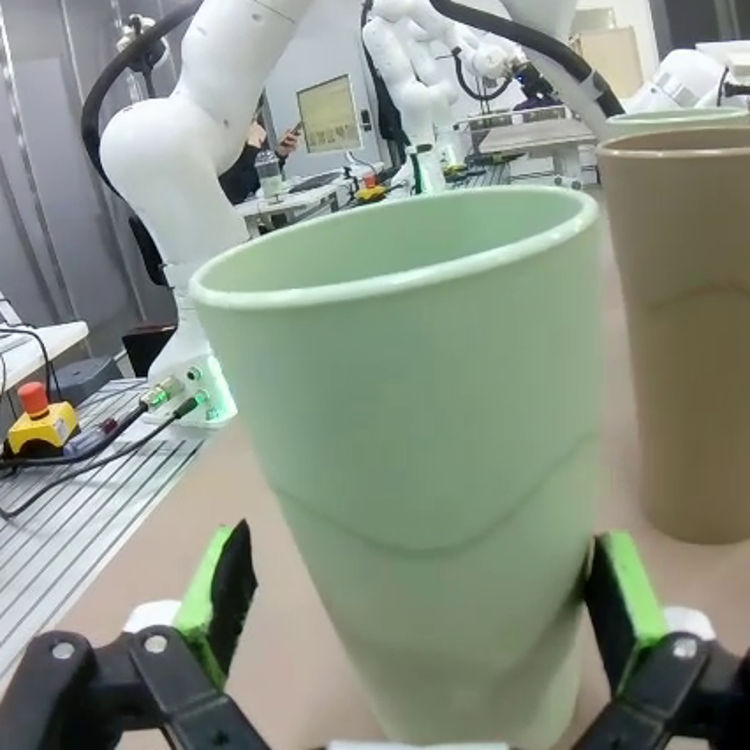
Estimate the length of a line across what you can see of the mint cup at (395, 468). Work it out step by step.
Actual size: about 6.3 cm
Edges: (263, 468), (597, 468)
Size in the image = 597 - 263 = 334 px
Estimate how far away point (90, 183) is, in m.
4.139
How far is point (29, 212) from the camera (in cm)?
357.0
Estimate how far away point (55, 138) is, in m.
3.771
